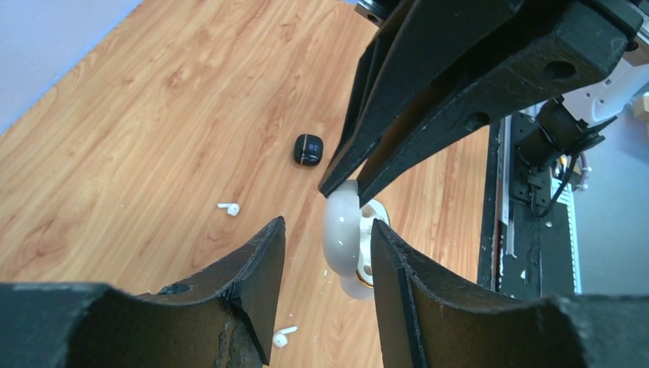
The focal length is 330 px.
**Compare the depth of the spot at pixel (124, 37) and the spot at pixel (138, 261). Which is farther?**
The spot at pixel (124, 37)

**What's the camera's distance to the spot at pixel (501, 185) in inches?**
22.2 inches

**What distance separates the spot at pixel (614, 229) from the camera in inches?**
21.9 inches

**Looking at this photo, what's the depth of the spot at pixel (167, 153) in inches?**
19.2 inches

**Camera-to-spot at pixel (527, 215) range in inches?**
21.3 inches

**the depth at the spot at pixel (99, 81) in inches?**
20.7 inches

